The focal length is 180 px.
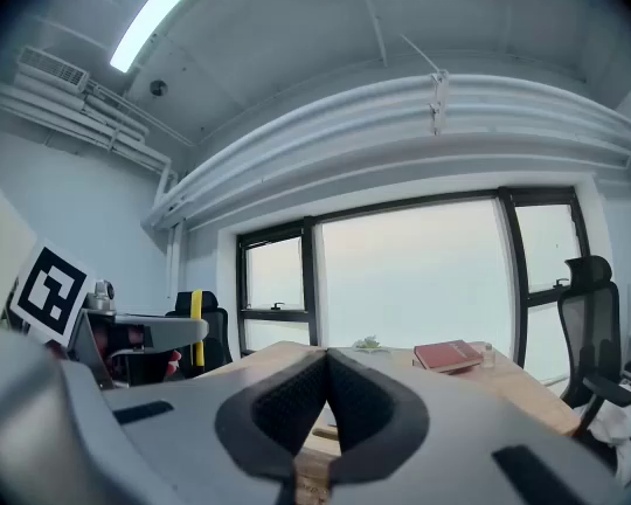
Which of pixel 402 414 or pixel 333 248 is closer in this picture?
pixel 402 414

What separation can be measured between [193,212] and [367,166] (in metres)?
1.494

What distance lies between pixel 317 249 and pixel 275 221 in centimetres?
43.2

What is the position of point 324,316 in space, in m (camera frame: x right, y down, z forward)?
(0.060, 0.453, 1.199)

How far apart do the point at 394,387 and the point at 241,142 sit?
52.37 inches

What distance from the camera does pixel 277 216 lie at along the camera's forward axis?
1.349 m

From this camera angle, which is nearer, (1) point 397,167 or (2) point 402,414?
(2) point 402,414

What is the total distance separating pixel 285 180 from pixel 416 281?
43.13 inches

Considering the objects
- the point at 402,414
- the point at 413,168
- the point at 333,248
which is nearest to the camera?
the point at 402,414

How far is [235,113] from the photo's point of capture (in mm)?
1450

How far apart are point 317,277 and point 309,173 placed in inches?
28.33

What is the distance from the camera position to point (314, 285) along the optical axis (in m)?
1.234

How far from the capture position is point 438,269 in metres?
0.975

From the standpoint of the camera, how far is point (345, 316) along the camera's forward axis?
1148 millimetres

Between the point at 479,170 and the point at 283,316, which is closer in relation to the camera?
the point at 479,170

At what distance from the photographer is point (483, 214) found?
90.1 centimetres

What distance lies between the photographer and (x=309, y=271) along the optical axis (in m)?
1.270

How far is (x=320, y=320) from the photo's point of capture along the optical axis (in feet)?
3.906

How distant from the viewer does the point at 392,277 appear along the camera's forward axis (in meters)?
1.075

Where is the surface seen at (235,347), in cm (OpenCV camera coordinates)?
(-74.8, 86.0, 141.8)

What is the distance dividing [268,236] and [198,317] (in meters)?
1.317

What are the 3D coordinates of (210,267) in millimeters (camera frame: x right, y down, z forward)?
(-948, 120, 1478)

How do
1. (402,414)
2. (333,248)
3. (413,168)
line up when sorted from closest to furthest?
(402,414)
(413,168)
(333,248)
